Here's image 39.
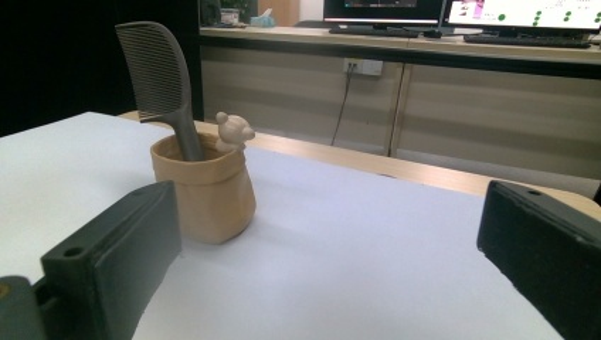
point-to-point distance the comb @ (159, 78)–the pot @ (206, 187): 5 in
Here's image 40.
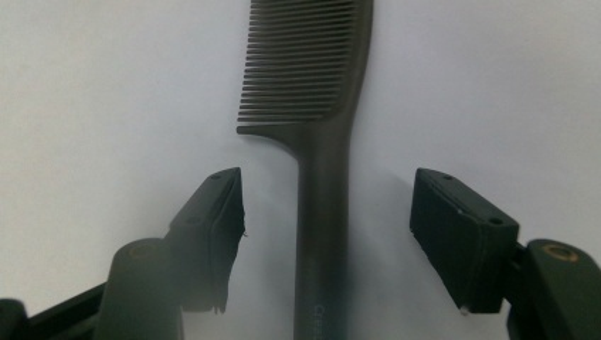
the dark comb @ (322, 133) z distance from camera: 5 in
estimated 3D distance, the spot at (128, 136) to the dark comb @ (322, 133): 4 in
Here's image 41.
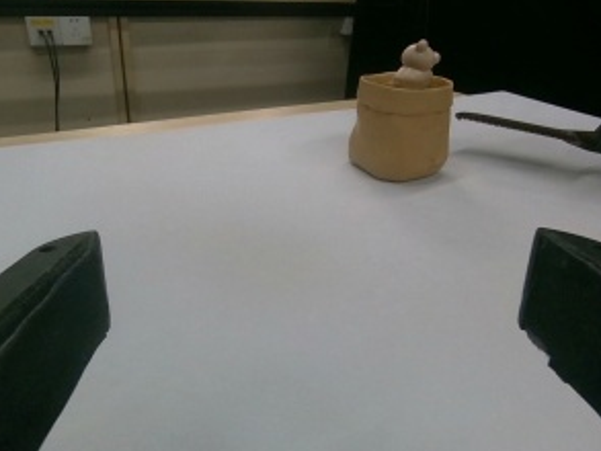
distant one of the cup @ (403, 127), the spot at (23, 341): the cup @ (403, 127)
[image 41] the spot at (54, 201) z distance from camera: 12 in
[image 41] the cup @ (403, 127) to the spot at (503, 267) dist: 5 in
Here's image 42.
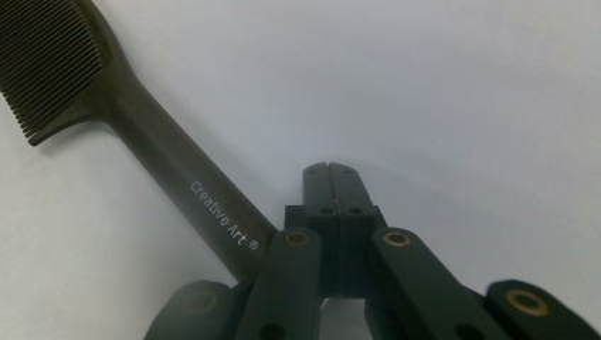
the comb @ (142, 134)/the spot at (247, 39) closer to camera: the comb @ (142, 134)
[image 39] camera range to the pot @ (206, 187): 10 in
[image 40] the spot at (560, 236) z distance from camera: 4 in
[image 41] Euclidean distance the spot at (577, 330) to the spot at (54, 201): 12 in
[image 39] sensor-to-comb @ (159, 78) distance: 11 in
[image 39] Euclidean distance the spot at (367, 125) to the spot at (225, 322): 56 in
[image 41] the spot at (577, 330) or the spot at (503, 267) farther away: the spot at (503, 267)
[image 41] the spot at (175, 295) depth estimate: 9 in
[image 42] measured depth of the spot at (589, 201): 5 in
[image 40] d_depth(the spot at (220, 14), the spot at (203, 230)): 3 in
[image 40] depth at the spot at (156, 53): 6 in
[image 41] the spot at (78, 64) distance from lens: 52 in
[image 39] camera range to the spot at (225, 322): 8 in
